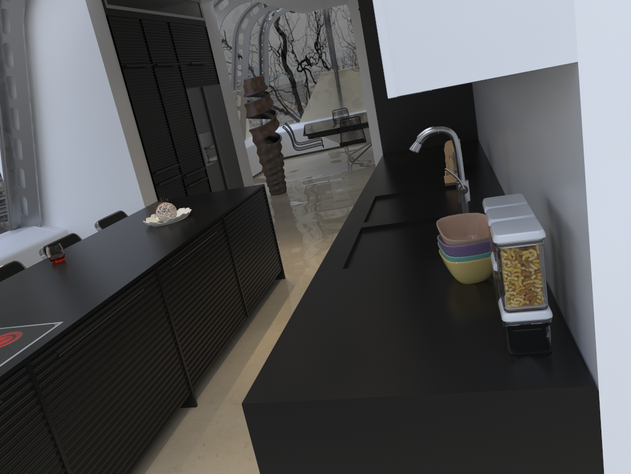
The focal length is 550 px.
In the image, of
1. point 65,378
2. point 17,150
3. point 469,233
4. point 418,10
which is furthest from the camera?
point 17,150

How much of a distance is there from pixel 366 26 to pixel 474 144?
4.34 ft

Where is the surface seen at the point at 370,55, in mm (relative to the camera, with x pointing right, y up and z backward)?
(465, 1523, -4603)

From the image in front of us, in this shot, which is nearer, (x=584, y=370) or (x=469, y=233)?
(x=584, y=370)

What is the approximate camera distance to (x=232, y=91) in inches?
308

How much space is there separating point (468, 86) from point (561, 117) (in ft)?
11.7

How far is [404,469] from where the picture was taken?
1322 millimetres

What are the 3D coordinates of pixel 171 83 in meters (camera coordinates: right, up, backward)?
(-1.63, 1.74, -6.20)

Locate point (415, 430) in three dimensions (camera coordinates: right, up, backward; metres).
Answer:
(0.23, -0.45, -1.28)

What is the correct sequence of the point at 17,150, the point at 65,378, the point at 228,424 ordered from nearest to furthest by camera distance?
the point at 65,378 < the point at 228,424 < the point at 17,150

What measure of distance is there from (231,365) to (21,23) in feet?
12.6

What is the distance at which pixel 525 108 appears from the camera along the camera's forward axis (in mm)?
1695

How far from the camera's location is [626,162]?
1027 mm

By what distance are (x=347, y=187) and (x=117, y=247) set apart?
5.18 meters

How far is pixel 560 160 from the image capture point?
1.25 m

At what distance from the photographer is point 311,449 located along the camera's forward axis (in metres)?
1.36

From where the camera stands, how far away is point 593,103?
1.00 m

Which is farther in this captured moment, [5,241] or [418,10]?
[5,241]

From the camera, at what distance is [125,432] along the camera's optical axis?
2432 mm

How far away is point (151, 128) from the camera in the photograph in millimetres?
5682

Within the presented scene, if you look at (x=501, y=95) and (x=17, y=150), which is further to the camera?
(x=17, y=150)

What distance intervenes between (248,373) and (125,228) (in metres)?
1.42

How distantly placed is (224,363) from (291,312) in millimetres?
744
